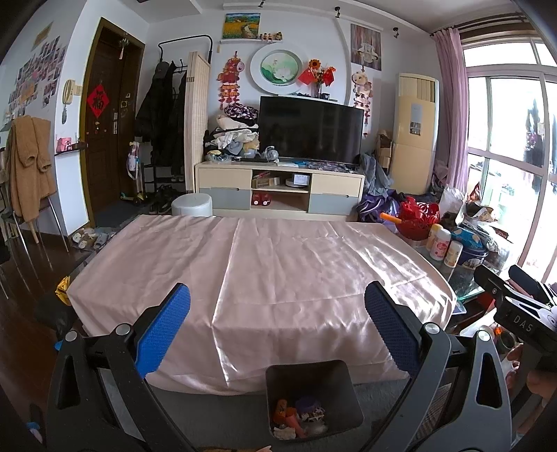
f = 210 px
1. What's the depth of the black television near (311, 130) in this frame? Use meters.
~1.967 meters
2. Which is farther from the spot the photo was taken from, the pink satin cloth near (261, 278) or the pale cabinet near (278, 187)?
the pale cabinet
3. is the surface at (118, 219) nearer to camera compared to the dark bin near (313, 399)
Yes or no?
no
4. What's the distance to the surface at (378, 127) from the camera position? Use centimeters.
~207.7 centimeters
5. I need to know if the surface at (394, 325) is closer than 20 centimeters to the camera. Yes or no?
yes
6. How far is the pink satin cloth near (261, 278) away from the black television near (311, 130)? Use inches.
~73.1 inches
